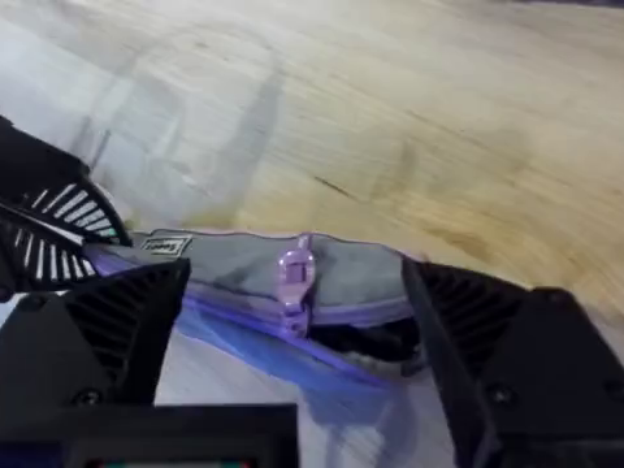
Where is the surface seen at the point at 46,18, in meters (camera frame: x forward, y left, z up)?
(0.480, 0.277, 0.225)

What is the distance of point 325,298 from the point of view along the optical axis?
0.698ft

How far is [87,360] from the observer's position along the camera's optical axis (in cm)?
11.6

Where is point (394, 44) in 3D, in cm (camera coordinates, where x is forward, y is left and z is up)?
(32.4, -5.6, 12.9)

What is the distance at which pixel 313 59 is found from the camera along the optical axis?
34.6 centimetres

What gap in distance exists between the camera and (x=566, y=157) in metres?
0.271

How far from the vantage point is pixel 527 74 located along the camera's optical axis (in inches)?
11.32

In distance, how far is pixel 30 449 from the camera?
9.7cm

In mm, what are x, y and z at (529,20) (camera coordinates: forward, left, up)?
(293, -132, 131)

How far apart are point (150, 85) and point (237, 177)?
0.433 feet

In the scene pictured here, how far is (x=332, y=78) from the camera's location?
1.107 feet

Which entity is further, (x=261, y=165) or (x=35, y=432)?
(x=261, y=165)

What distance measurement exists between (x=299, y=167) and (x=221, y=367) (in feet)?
0.489

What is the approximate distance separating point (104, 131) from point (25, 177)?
0.181 meters

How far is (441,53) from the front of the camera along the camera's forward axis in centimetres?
31.0

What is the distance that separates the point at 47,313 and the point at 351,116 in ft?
0.793

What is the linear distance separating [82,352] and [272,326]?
105mm

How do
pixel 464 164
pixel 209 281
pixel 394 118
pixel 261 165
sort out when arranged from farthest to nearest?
pixel 261 165 > pixel 394 118 > pixel 464 164 > pixel 209 281

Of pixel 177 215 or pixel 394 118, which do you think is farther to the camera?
pixel 177 215

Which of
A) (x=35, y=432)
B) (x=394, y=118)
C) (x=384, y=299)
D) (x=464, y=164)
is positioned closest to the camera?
(x=35, y=432)

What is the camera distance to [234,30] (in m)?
0.380

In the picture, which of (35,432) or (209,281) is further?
(209,281)

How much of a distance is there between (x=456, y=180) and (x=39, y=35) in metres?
0.449
